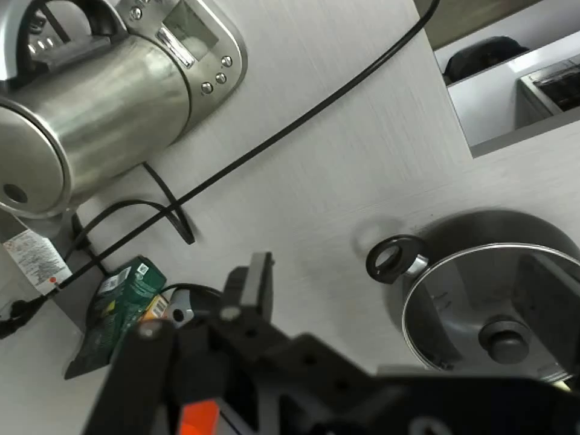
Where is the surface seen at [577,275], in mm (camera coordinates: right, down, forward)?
(341, 69, 512)

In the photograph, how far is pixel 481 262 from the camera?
1.951 ft

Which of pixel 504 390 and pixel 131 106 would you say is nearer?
pixel 504 390

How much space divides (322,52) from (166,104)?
216 millimetres

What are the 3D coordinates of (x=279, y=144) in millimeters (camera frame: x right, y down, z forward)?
(-15, -106, 648)

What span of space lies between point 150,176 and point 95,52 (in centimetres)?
24.3

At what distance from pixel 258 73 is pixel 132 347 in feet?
1.802

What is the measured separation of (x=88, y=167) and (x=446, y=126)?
1.416 ft

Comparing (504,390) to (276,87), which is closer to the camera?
(504,390)

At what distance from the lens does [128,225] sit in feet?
2.633

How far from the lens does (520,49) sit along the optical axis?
3.735ft

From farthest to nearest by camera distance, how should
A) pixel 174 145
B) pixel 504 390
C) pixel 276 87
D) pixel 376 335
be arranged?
pixel 376 335
pixel 174 145
pixel 276 87
pixel 504 390

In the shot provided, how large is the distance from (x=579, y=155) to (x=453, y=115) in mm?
165

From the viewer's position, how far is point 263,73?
0.602m

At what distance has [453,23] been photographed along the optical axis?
127.2 cm

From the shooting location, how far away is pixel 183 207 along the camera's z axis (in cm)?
74.8

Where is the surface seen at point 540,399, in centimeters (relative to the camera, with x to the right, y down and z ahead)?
(5.1, 3.7, 8.8)

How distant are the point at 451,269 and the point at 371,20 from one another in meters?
0.348

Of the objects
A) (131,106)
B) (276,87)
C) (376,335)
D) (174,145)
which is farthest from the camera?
(376,335)

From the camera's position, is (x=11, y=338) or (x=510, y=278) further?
(x=11, y=338)

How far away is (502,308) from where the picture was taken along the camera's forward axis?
23.08 inches

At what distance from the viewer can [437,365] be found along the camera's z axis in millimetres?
647

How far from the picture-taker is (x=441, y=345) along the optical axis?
26.26 inches
